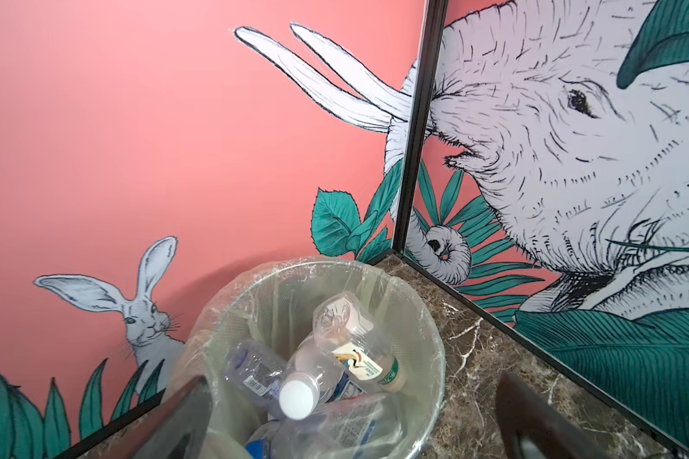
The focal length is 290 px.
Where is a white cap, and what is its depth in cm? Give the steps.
Pixel: (300, 388)
Opposite edges: (281, 386), (315, 406)
Apparent span = √((315 - 281)² + (406 - 386)²) = 39 px
Real span ≈ 4.0 cm
Depth = focal length × real span / apparent span = 290 × 4.0 / 39 = 29.7 cm
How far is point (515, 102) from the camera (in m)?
0.574
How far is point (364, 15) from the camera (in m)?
0.547
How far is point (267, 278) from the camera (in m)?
0.399
